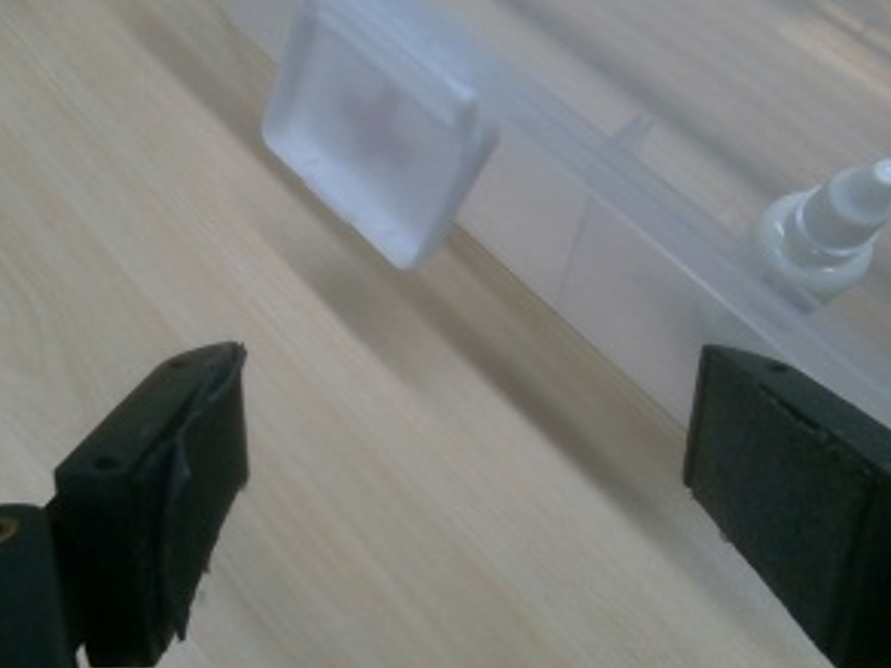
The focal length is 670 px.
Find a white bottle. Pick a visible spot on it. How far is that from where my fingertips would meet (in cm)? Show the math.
Where the fingertips would meet: at (457, 376), depth ~ 11.2 cm
White bottle: at (822, 224), depth ~ 16.4 cm
Forward = object depth - fingertip depth = 16.4 - 11.2 = 5.2 cm
Right of the fingertips ~ 9.5 cm
Down from the fingertips ~ -3.5 cm
Straight-line distance = sqrt(forward**2 + right**2 + down**2) = sqrt(5.2**2 + 9.5**2 + (-3.5)**2) = 11.4 cm
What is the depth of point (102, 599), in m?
0.069
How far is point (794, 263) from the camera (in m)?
0.176
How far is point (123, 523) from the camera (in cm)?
6.7
